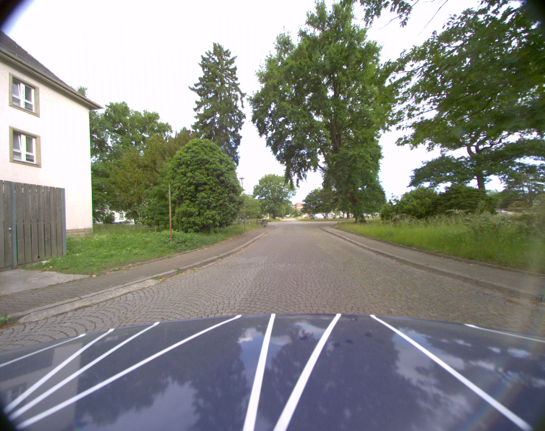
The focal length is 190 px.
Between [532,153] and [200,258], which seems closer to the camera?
[200,258]

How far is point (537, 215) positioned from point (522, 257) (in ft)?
13.4

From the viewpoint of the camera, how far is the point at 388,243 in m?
9.98

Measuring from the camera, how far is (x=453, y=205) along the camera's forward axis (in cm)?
1424

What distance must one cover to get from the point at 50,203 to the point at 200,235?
24.2 ft

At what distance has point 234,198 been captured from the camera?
533 inches

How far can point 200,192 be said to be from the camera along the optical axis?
493 inches

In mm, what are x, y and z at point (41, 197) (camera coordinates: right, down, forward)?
(-7611, -597, 6414)

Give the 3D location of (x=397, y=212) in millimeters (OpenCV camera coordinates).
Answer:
(11517, -312, 17752)

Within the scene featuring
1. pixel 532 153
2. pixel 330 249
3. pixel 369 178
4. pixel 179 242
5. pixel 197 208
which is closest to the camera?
pixel 179 242

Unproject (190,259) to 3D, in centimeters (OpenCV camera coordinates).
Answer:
(-336, 178, 790)

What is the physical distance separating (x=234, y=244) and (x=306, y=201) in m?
58.6

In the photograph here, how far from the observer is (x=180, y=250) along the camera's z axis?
851cm

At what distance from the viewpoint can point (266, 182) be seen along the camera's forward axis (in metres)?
70.7

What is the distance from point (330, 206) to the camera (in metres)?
63.1

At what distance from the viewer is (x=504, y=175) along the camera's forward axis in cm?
1478

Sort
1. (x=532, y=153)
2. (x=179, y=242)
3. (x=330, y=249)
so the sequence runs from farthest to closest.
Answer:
1. (x=532, y=153)
2. (x=330, y=249)
3. (x=179, y=242)

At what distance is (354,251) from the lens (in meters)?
9.27

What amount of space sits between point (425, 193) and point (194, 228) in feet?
61.9

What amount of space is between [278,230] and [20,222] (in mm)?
20035

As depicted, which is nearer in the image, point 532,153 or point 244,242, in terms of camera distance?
point 244,242

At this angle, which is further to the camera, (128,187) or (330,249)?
(128,187)

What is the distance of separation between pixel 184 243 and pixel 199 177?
4715mm
